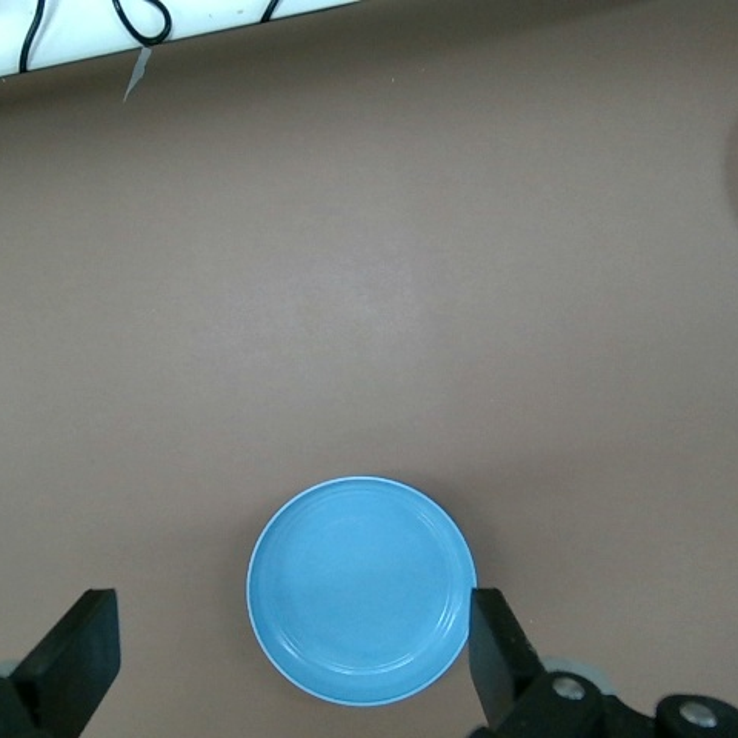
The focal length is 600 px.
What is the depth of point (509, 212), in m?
0.53
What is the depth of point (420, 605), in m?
0.53
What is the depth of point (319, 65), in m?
0.54
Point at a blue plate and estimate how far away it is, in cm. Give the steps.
Pixel: (362, 575)
Endpoints: (341, 703), (378, 479)
Size in pixels = sqrt((378 - 341)**2 + (703 - 479)**2) = 227 px
True size ~ 19.7 cm
Depth = focal length * true size / size in pixels = 600 * 19.7 / 227 = 52.1 cm
